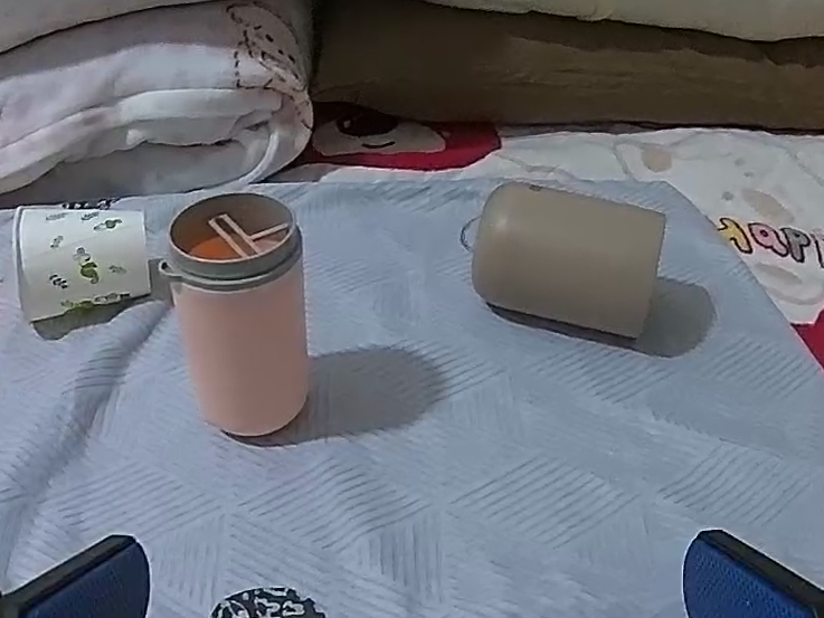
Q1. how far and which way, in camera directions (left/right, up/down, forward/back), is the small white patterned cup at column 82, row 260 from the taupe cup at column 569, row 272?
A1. 27.5 cm to the left, 0.9 cm up and 0.0 cm back

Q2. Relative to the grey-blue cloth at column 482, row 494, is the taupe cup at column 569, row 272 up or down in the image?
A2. Up

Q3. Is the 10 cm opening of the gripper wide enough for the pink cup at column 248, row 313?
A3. Yes

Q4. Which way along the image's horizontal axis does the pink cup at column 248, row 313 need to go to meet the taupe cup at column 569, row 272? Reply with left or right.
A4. Right

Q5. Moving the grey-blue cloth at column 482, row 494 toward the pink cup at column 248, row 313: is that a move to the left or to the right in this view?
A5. Left

